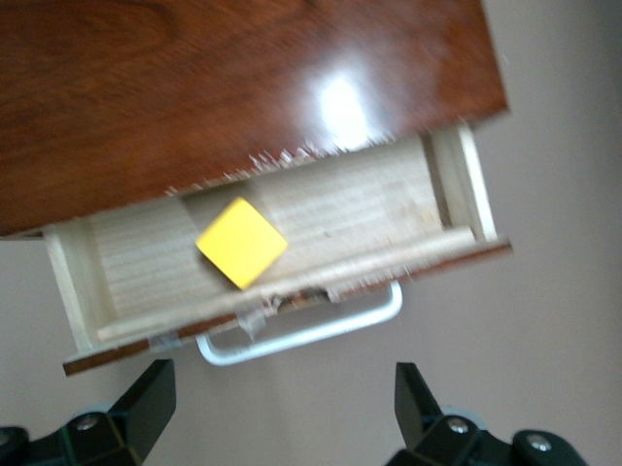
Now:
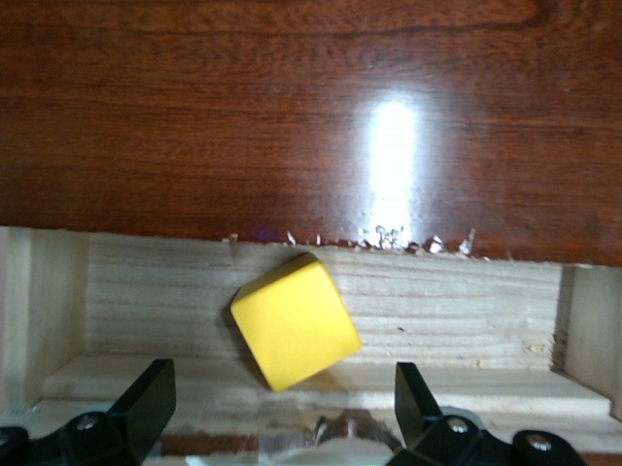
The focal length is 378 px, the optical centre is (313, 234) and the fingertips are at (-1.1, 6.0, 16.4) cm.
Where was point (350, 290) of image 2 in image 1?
[282, 219]
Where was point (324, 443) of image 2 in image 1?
[281, 308]
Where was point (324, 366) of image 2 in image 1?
[269, 263]
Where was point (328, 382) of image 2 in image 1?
[281, 279]
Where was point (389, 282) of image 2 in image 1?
[307, 206]
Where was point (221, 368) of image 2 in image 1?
[210, 296]
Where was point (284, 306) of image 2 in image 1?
[229, 231]
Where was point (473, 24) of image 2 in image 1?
[271, 24]
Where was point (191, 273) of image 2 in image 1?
[171, 242]
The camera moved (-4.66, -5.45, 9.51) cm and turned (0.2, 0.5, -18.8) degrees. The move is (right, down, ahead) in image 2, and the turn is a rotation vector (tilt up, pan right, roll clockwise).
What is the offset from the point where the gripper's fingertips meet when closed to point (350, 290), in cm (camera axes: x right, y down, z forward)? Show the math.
In image 1: (282, 219)
Lens distortion: small
Corrected for the turn = (282, 219) rotated by (-0.2, -0.5, 18.8) degrees = (285, 211)
Disparity in y = 211 - 290 = -79 px
Pixels from centre = 211 - 234 = -23 px
Depth = (focal length · move down - pixels from centre · move ahead) / disparity = (378 · (-5.45) - (-23) · 9.51) / (-79) = (-2060.1 - (-218.73)) / (-79) = -1841.37 / (-79) = 23.3 cm
Right of the camera = (x - centre x) · depth / focal length = (350 - 313) · 23.3 / 378 = 2.3 cm
Down from the camera = (y - centre y) · depth / focal length = (290 - 234) · 23.3 / 378 = 3.5 cm
Offset = (right, down, depth) - fingertips = (2.3, 3.5, 23.3) - (-1.1, 6.0, 16.4) = (3.4, -2.5, 6.9) cm
Between the fingers? no
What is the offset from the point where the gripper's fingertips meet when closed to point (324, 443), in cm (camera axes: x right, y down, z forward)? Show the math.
In image 1: (281, 308)
Lens distortion: small
Corrected for the turn = (281, 308) rotated by (-0.2, -0.5, 18.8) degrees = (255, 295)
Disparity in y = 295 - 443 = -148 px
Pixels from centre = 295 - 234 = 61 px
Depth = (focal length · move down - pixels from centre · move ahead) / disparity = (378 · (-5.45) - 61 · 9.51) / (-148) = (-2060.1 - 580.11) / (-148) = -2640.21 / (-148) = 17.8 cm
Right of the camera ≈ 0.5 cm
Down from the camera ≈ 10.0 cm
Offset = (right, down, depth) - fingertips = (0.5, 10.0, 17.8) - (-1.1, 6.0, 16.4) = (1.6, 4.0, 1.4) cm
Between the fingers? no
